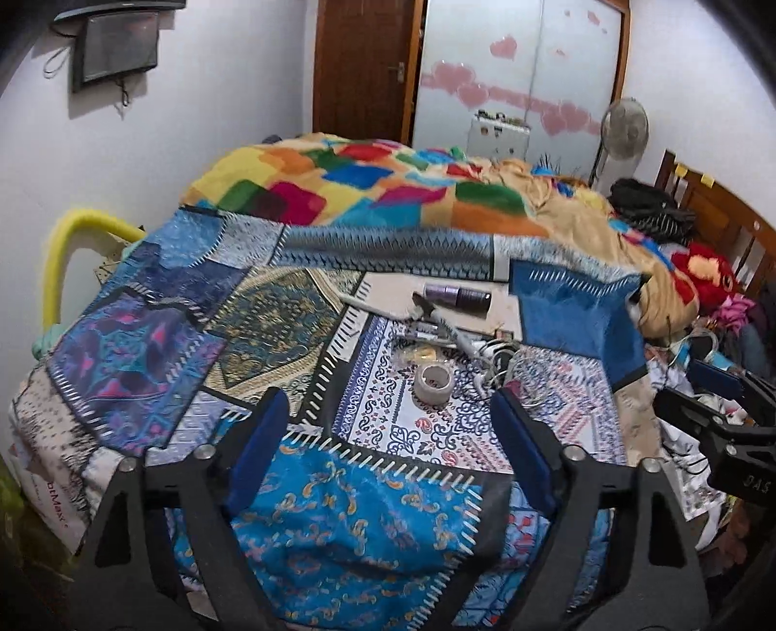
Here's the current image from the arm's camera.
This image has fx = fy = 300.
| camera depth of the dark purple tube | 357 mm |
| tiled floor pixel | can't see any tiled floor |
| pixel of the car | not in the image |
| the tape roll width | 38 mm |
